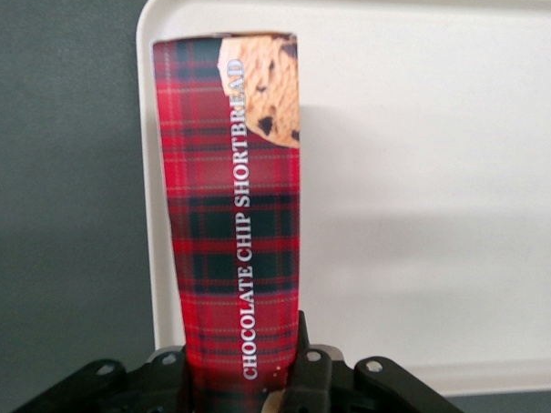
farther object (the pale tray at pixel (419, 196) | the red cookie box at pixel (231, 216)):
The pale tray.
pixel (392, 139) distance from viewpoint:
23.3 centimetres.
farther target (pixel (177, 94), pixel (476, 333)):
Pixel (476, 333).
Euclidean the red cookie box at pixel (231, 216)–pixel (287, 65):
4.4 centimetres.
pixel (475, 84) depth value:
23.3 centimetres.
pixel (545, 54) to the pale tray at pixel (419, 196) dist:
12.5 centimetres.
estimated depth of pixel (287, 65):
9.5 centimetres.
